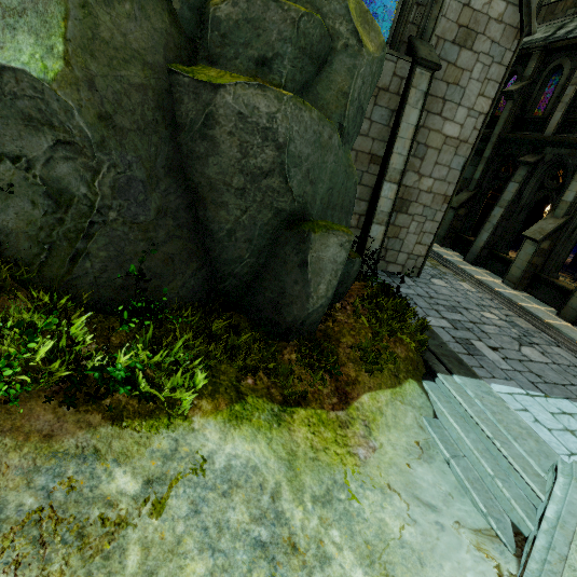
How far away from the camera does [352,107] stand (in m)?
6.69

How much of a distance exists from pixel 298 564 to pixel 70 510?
2.33 metres

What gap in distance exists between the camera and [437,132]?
10.3m

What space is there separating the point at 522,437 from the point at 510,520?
1.39m

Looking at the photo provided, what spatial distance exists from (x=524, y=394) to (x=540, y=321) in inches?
204

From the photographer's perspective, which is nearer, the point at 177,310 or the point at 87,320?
the point at 87,320

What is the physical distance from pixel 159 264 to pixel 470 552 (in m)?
5.78

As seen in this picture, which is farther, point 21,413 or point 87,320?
point 87,320

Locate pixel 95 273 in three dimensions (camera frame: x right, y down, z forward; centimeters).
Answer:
(-266, -20, 484)

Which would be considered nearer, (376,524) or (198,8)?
(376,524)

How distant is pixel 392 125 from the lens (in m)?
9.48

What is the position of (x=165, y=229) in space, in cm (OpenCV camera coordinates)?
(-194, -93, 551)

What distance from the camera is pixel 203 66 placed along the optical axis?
5.82 meters

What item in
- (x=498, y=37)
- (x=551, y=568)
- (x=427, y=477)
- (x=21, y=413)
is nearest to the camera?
(x=21, y=413)

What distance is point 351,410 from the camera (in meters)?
5.74

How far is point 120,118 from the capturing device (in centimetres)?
474

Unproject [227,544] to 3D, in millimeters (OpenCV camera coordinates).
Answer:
(-631, 2640, 3538)

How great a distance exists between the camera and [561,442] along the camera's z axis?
5.58 meters

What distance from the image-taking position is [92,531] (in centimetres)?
309

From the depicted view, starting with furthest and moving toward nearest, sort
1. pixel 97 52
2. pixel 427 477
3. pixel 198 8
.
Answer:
pixel 198 8 > pixel 427 477 > pixel 97 52

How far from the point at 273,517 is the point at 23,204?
4954 millimetres

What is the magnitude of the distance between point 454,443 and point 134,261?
5.89m

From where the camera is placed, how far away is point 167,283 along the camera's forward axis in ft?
18.4
